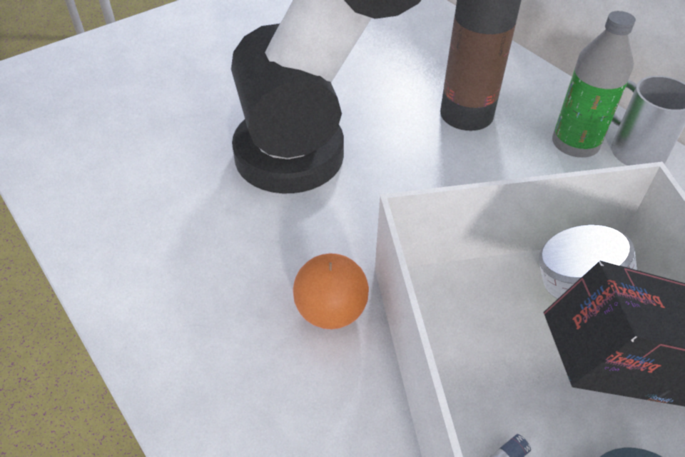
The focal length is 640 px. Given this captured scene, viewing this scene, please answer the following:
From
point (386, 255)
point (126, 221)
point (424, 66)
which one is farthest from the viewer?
point (424, 66)

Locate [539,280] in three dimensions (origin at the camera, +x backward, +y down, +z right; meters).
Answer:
(-0.710, 0.058, 0.219)

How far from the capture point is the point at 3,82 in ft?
3.11

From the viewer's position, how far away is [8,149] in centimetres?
85.0

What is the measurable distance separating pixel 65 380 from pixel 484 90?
110.9cm

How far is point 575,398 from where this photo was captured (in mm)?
618

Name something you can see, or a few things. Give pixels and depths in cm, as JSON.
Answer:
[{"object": "can", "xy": [581, 255], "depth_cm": 59.7}]

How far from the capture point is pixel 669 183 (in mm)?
650

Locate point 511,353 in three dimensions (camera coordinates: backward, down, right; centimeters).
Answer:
(-65.0, 12.6, 17.2)

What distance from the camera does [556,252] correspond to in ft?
2.01

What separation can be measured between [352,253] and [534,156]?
0.29 meters

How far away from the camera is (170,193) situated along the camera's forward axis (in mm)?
799

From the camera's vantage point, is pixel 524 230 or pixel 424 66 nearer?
pixel 524 230

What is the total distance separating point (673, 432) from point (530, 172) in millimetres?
356

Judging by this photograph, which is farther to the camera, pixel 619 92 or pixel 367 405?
pixel 619 92

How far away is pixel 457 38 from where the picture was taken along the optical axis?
79.7 centimetres

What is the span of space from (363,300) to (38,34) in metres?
2.15

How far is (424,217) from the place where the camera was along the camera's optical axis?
0.66 m
